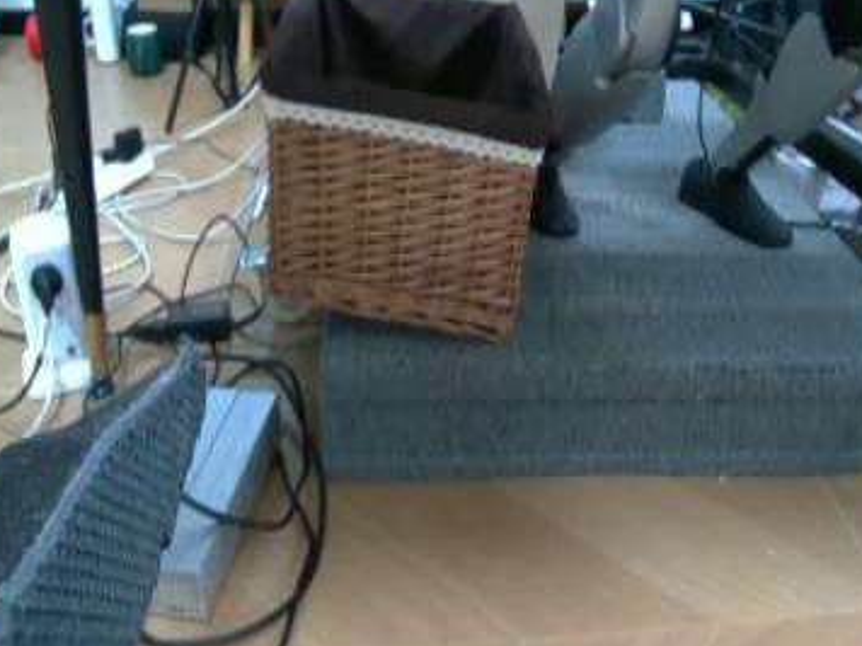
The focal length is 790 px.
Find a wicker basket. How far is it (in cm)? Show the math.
Location: (400, 216)
Opposite edges: (272, 198), (525, 245)
Span in the image = sqrt((525 - 272)^2 + (245 - 198)^2) = 257 px
Actual span: about 28.5 cm
Depth = focal length * actual span / span in the image = 790 * 28.5 / 257 = 87.6 cm
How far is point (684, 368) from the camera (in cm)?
91.9
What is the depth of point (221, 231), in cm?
141.1
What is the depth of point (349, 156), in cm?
84.3
